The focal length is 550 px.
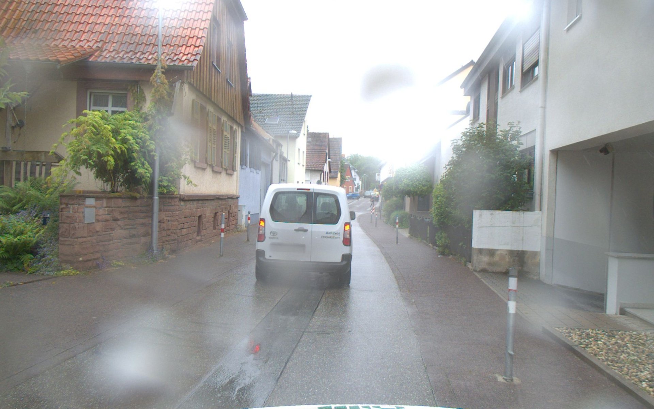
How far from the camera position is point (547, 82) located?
496 inches

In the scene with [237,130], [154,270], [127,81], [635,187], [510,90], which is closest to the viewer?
[154,270]

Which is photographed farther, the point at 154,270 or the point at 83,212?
the point at 154,270

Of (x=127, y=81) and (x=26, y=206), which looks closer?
(x=26, y=206)

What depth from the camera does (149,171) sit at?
11.4 m

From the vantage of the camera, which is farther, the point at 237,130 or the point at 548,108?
the point at 237,130

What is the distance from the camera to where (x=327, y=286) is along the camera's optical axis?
9.49 metres

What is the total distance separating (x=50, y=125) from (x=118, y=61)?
2.18 meters

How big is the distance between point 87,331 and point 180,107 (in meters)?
7.98

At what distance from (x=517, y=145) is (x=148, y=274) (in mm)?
8701

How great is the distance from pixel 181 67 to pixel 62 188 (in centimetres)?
372

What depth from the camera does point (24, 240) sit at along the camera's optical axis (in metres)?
9.61

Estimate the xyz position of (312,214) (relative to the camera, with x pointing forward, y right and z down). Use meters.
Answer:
(9.61, -0.34, 0.23)

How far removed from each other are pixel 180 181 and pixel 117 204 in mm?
2622

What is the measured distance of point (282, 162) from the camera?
41809 millimetres

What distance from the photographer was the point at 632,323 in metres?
7.41

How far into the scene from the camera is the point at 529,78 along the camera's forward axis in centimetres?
1473

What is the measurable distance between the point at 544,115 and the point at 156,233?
924 cm

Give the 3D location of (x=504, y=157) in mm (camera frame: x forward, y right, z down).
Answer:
(12759, 4008, -958)

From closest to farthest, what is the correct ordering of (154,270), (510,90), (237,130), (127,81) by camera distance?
(154,270) → (127,81) → (510,90) → (237,130)

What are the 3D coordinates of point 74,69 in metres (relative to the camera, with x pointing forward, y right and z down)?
(12.72, -5.97, -2.91)

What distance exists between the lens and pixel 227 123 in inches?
727

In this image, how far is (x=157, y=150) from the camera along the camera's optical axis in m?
11.6
